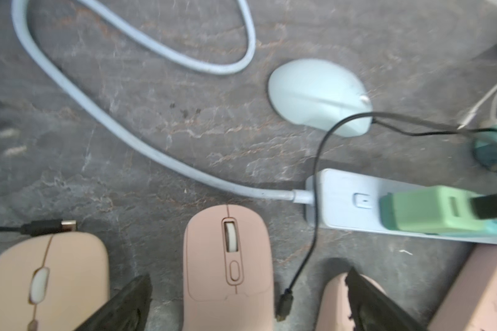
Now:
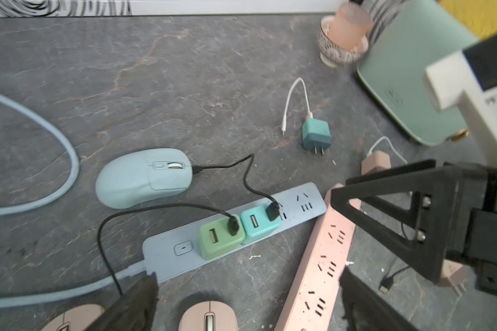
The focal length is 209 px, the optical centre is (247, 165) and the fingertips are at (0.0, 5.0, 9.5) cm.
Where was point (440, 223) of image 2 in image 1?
out of view
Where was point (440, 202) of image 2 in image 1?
out of view
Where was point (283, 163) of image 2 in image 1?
[450, 162]
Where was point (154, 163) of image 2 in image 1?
[353, 87]
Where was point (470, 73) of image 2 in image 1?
out of view
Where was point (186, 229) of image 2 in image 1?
[369, 180]
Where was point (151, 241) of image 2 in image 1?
[331, 174]
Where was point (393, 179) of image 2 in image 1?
out of view
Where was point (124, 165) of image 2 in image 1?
[319, 72]
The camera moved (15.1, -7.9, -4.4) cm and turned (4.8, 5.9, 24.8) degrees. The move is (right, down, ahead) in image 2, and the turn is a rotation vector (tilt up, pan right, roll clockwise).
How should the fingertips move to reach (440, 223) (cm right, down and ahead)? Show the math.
Match in image 1: out of view, so can't triangulate
Depth by eye ≈ 12.4 cm
Right of the camera ≈ 11.5 cm
Down from the camera ≈ 3.2 cm
From the fingertips = (right, down, depth) - fingertips = (11.5, 3.2, 12.4) - (0.0, 5.0, 9.5) = (11.5, -1.8, 2.9) cm
Between the fingers? no
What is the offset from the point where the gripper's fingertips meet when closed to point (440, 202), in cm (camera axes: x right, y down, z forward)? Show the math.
Match in image 1: out of view, so can't triangulate
Depth by eye ≈ 12.4 cm
Right of the camera ≈ 11.5 cm
Down from the camera ≈ 2.0 cm
From the fingertips = (right, down, depth) - fingertips = (11.5, 2.0, 12.4) - (0.0, 5.0, 9.5) = (11.5, -3.0, 2.9) cm
Between the fingers? no
